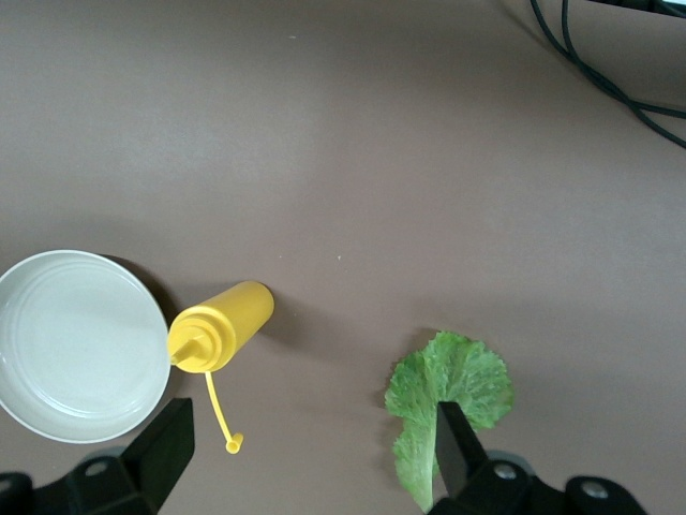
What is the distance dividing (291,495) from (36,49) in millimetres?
525

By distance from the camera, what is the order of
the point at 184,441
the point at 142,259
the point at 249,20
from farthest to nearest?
the point at 142,259 → the point at 249,20 → the point at 184,441

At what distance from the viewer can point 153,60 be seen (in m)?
0.406

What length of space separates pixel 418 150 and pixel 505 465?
33.9 centimetres

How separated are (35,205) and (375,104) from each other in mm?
363

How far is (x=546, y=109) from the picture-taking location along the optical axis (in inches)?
15.53

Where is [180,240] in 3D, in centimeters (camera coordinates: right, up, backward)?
(-16.8, 1.9, -42.1)

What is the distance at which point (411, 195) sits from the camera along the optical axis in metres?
0.408

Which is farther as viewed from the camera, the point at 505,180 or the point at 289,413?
the point at 289,413

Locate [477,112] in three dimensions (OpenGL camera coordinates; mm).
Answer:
(127, 141, -397)

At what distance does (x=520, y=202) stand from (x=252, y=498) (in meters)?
0.417

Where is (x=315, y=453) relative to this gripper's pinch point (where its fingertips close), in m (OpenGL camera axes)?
(-0.021, -0.145, -0.273)

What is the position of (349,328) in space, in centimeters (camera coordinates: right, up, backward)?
(0.4, -7.1, -42.3)

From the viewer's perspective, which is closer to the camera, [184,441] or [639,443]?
[184,441]

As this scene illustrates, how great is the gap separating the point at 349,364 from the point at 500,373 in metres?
0.150

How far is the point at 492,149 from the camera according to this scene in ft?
1.313

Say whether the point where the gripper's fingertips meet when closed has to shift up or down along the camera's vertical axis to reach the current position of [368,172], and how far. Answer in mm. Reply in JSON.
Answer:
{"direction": "up", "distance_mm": 145}

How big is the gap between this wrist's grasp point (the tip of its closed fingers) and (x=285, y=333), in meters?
0.268

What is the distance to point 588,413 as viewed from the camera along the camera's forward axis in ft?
1.379

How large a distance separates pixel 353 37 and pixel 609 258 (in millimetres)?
330

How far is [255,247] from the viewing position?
41.9 cm

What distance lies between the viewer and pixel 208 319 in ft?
0.920

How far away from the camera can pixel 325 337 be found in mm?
425

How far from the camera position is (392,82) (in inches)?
15.67

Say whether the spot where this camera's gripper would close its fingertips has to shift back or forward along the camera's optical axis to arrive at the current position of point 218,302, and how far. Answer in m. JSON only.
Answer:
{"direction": "forward", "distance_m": 0.150}

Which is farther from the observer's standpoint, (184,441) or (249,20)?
(249,20)

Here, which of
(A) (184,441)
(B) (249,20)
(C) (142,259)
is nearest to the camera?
(A) (184,441)
